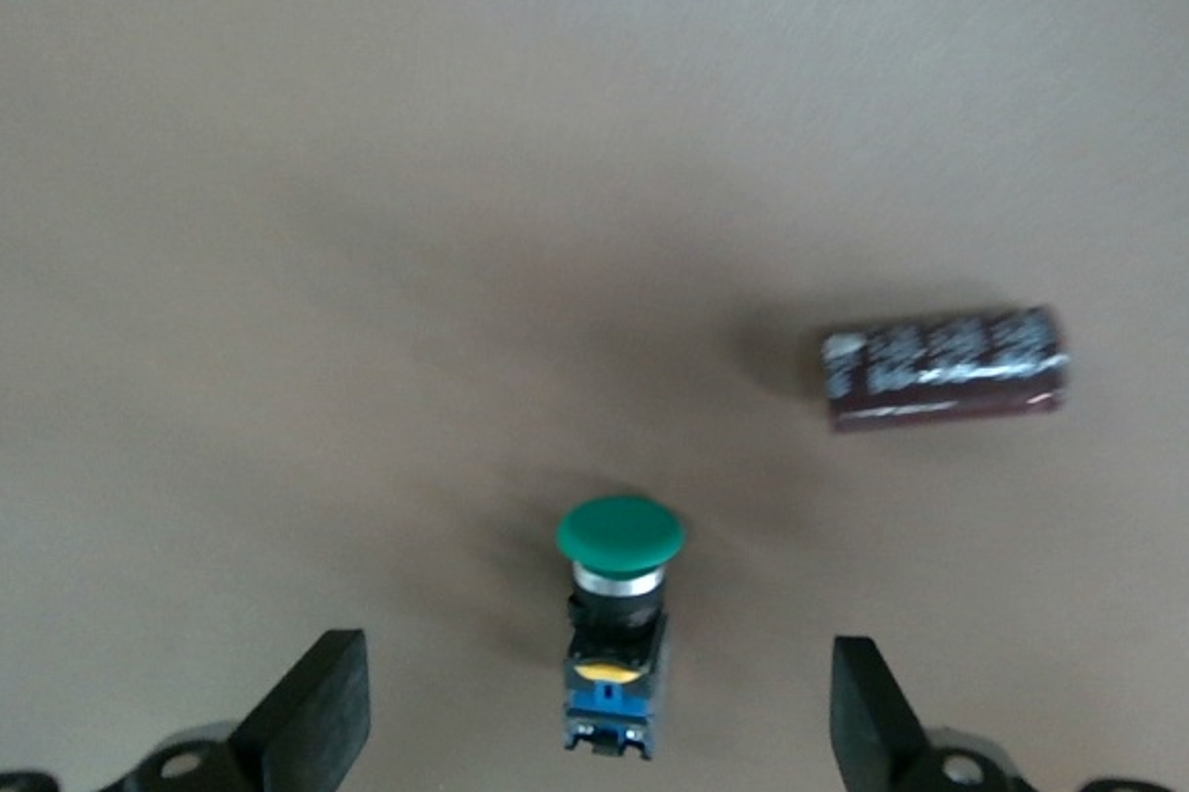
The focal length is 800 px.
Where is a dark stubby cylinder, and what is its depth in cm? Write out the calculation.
Position in the image: (971, 365)
Endpoints: (827, 380), (1067, 356)
Apparent size = √((1067 − 827)² + (380 − 356)²) = 241 px
Actual size ≈ 6.2 cm
Distance = focal length × actual size ÷ apparent size = 800 × 6.2 ÷ 241 = 20.6 cm
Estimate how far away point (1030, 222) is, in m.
0.220
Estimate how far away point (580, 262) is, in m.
0.240
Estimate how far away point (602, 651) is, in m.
0.240
